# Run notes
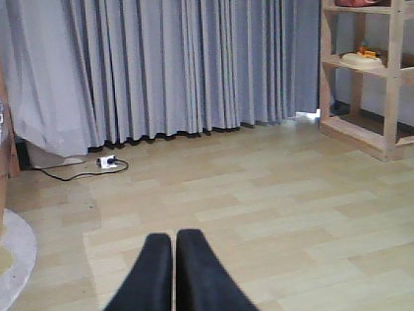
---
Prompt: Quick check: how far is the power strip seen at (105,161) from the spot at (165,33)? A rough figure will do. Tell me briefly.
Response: approx 0.8m

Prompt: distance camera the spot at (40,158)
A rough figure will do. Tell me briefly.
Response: 2.5m, roughly.

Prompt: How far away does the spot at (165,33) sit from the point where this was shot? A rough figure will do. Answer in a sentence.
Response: It's roughly 2.7m from the lens.

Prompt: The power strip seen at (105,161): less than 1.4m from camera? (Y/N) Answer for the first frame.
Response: N

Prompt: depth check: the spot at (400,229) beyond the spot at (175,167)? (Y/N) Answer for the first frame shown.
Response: N

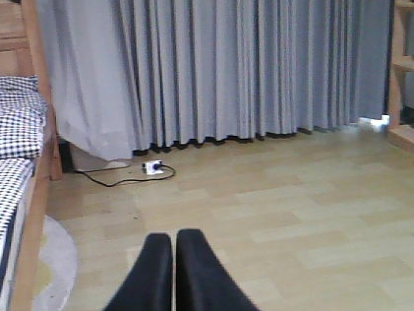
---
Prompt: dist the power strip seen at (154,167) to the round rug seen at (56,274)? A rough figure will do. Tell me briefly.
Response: Looks like 1.1m.

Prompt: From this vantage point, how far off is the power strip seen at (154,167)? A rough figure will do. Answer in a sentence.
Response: I'd estimate 2.8m.

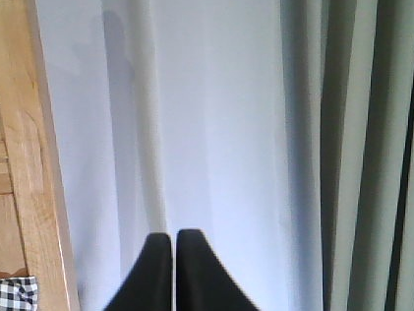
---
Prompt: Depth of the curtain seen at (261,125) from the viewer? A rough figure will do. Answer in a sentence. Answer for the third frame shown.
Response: It's about 0.9m away.

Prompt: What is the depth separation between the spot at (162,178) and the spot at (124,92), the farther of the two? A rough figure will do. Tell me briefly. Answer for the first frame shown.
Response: By about 0.4m.

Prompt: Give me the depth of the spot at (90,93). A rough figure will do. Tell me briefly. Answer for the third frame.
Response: Depth: 0.8m.

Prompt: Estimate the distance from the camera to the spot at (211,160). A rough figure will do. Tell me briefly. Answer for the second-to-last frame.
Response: Somewhere near 2.9m.

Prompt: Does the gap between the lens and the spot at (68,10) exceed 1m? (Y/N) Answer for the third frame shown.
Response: N

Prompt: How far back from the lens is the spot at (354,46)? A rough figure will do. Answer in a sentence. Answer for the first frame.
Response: Its depth is about 3.3m.

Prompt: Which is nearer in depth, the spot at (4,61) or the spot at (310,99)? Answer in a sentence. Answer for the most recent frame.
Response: That's the spot at (4,61).

